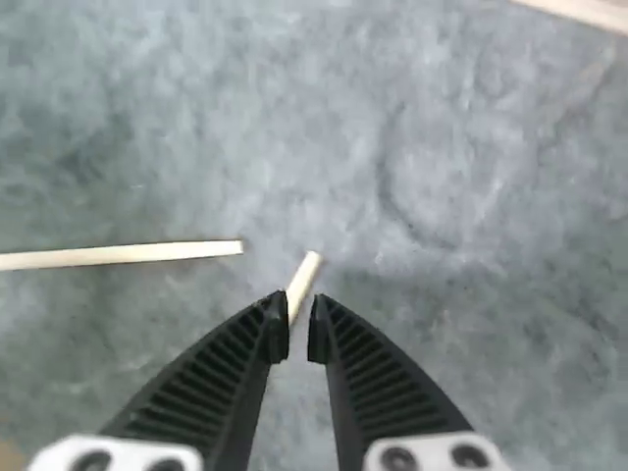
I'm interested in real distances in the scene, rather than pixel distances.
[request] how far between pixel (602, 342) and pixel (296, 350)
[reply] 9.6 centimetres
[request] What's the camera's distance to pixel (80, 102)?
[reply] 16.7 centimetres
[request] Find the distance between pixel (397, 171) and the camera.
[reply] 14.7 centimetres
[request] Let me know the depth of pixel (287, 47).
[reply] 15.1 centimetres
[request] Please estimate how far pixel (493, 374) lies from pixel (305, 97).
[reply] 10.9 centimetres
